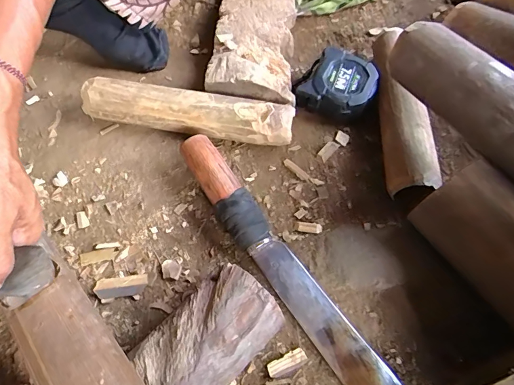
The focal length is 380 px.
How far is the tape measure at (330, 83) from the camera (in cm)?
47.4
